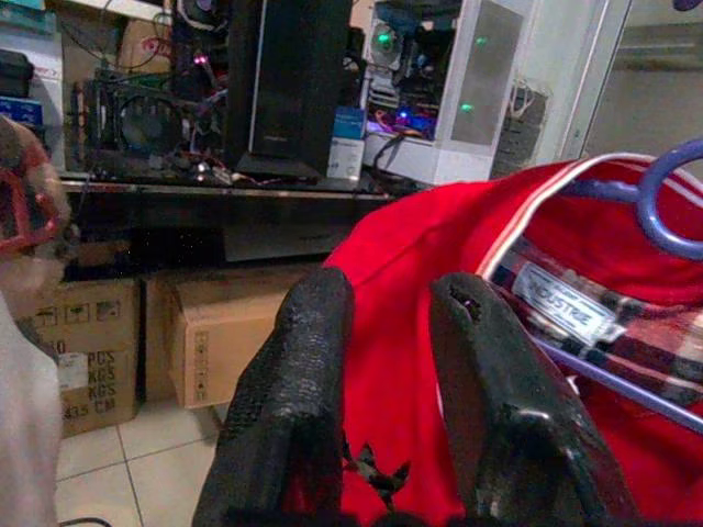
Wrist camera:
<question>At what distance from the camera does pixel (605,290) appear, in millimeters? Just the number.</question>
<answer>223</answer>
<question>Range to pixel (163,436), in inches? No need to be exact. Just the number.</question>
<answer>43</answer>
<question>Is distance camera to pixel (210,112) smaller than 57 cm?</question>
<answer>no</answer>
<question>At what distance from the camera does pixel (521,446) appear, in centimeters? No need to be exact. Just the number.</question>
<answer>6</answer>
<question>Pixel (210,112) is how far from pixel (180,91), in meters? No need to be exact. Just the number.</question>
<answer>0.17</answer>
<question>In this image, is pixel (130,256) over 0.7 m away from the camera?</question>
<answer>yes</answer>
